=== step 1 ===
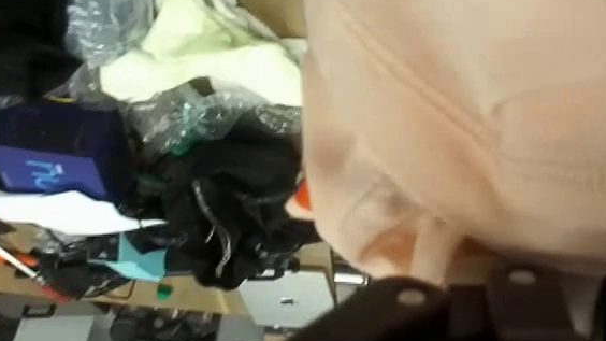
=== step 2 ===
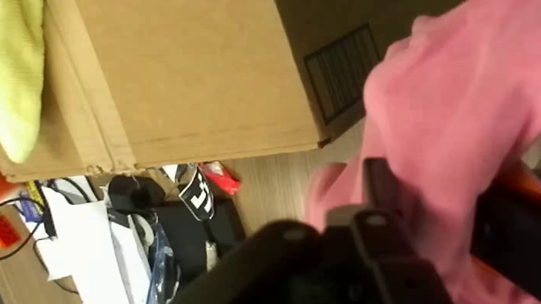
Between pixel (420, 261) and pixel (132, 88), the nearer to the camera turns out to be pixel (420, 261).
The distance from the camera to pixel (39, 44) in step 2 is 15.5in.
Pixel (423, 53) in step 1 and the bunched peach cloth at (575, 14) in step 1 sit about 1.1in from each other.
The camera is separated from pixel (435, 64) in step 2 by 5.9in.
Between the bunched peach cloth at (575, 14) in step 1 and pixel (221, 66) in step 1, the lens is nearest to the bunched peach cloth at (575, 14) in step 1.
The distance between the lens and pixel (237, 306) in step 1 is 78.0in.
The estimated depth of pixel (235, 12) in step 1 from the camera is 43.6in.
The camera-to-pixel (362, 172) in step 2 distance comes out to 6.2in.
